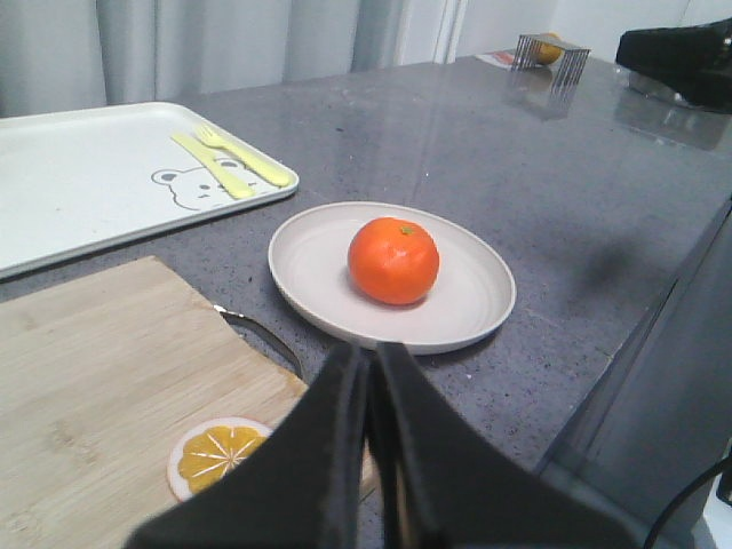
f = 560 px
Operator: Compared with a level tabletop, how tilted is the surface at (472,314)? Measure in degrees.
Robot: 16 degrees.
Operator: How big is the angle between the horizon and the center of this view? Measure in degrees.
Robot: 33 degrees.
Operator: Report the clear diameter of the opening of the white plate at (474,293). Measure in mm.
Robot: 187 mm.
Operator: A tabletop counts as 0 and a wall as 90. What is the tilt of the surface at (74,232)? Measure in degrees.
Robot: 1 degree.
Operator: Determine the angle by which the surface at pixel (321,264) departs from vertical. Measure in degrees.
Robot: 81 degrees.
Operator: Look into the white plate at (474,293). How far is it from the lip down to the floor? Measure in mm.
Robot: 24 mm.
